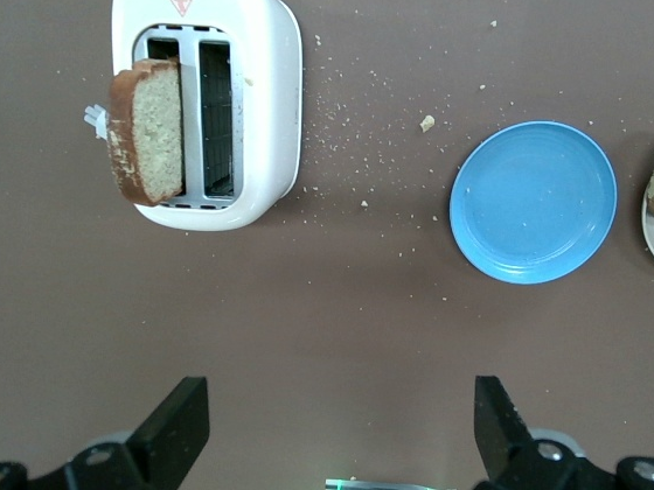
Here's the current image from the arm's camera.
Tool tip up/down in camera frame to the toaster at (x=269, y=82):
Up.
the toaster at (x=269, y=82) lateral offset from jaws:
Left 0.075 m.
distance camera to the toaster at (x=269, y=82):
0.374 m.
